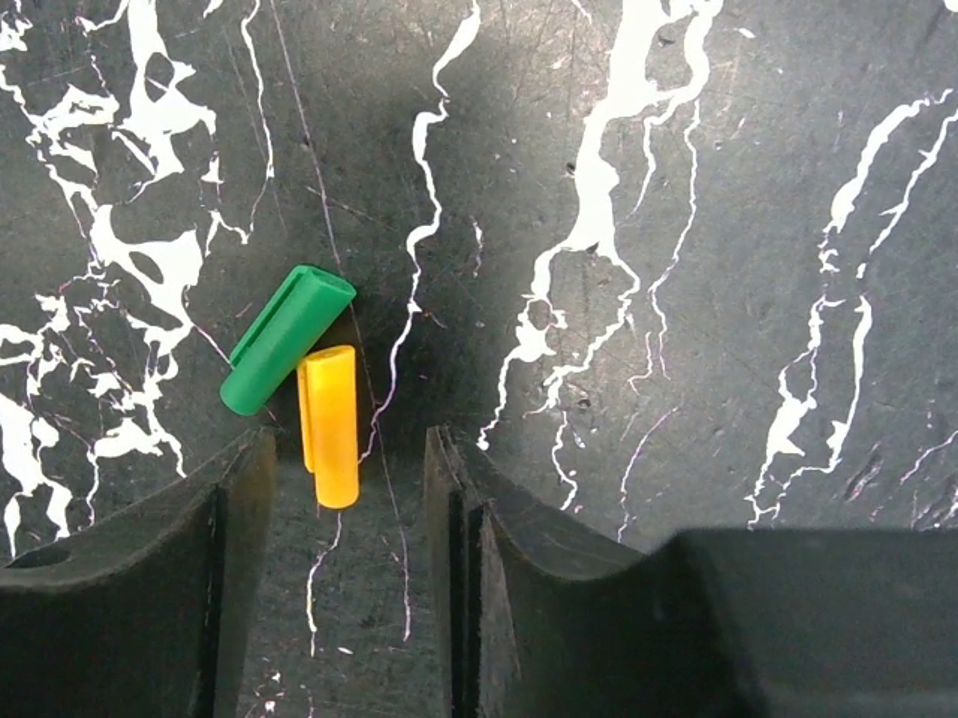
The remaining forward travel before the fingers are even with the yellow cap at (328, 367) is 1.5 centimetres.
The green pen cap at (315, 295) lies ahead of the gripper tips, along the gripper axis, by 2.2 centimetres.
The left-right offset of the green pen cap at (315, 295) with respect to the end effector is 0.7 centimetres to the left.
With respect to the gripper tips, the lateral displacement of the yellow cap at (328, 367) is 0.4 centimetres to the left.
